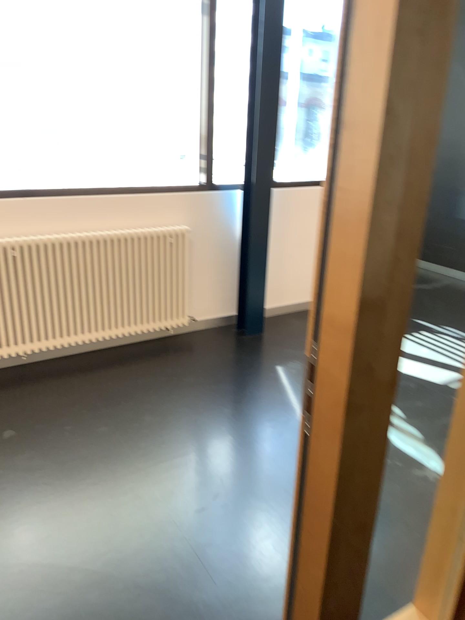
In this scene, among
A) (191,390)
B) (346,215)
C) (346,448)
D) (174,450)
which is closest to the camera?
(346,215)

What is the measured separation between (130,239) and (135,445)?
4.80ft

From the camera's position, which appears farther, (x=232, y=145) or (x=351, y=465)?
(x=232, y=145)

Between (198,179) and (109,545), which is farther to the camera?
(198,179)

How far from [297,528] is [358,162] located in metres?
0.81

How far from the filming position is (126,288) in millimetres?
3551

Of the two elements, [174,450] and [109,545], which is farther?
[174,450]

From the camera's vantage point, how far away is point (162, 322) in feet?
12.4

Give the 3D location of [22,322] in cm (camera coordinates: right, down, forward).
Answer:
(-132, 12, 324)

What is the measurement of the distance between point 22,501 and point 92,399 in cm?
85

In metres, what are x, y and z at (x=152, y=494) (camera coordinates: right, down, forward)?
(-0.34, 0.83, 2.24)

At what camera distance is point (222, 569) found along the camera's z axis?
6.19ft

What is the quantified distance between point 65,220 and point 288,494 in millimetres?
2145

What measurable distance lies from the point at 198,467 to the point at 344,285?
175 centimetres

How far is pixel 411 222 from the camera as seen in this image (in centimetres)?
90

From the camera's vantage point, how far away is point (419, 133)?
83 centimetres

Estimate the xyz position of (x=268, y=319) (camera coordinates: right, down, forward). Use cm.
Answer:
(31, 14, 434)

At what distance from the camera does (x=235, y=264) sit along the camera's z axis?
3947 mm

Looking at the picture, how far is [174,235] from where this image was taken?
3602 millimetres

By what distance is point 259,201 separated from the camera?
142 inches

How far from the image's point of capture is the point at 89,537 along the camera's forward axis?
199 centimetres

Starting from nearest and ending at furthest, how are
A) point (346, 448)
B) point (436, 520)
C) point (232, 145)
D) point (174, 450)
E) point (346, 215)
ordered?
point (346, 215)
point (346, 448)
point (436, 520)
point (174, 450)
point (232, 145)

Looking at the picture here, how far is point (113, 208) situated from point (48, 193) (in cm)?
42
